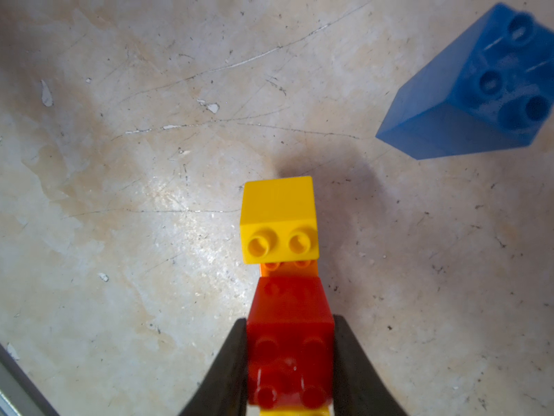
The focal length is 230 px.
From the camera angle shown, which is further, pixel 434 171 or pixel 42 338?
pixel 42 338

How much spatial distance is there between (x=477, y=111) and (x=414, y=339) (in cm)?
15.1

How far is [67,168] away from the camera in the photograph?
0.17 m

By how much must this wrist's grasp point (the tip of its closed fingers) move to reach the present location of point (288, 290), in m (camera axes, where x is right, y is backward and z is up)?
(0.000, -0.003, 0.017)

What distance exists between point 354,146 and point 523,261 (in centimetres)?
13.6

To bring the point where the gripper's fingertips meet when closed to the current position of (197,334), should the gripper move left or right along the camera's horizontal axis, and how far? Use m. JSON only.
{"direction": "left", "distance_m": 0.065}

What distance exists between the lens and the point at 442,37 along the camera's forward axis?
0.456 feet

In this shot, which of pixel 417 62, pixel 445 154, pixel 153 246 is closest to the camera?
pixel 445 154

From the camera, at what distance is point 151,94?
16.2 cm

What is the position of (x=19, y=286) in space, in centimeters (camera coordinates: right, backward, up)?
(-19.9, -19.0, -5.6)

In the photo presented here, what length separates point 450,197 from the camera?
15.0 centimetres

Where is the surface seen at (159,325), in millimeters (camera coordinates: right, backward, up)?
(-89, -182, -83)

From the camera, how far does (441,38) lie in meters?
0.14

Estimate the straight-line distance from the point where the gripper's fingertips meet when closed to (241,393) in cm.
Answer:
2.5

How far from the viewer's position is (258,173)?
16.1 centimetres

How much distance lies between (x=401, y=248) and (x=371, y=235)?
0.86 inches

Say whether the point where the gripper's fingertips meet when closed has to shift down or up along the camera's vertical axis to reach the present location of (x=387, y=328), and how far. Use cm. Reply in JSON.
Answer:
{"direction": "down", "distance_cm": 3.1}

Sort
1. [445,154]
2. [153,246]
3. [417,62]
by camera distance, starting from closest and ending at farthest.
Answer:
[445,154] → [417,62] → [153,246]

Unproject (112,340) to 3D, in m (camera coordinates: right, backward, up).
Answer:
(-0.127, -0.188, -0.095)

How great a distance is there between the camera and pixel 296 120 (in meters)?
0.15

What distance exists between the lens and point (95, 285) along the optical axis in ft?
0.60

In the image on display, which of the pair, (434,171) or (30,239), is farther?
(30,239)

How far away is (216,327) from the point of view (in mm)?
178

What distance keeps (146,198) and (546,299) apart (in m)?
0.29

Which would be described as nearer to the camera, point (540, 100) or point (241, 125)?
point (540, 100)

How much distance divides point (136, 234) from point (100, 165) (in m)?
0.05

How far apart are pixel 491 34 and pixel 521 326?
185mm
